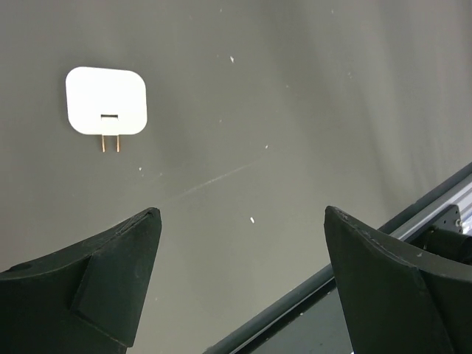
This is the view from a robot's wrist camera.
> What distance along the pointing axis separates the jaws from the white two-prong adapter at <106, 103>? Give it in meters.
0.131
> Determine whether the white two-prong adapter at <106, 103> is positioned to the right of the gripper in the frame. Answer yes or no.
no
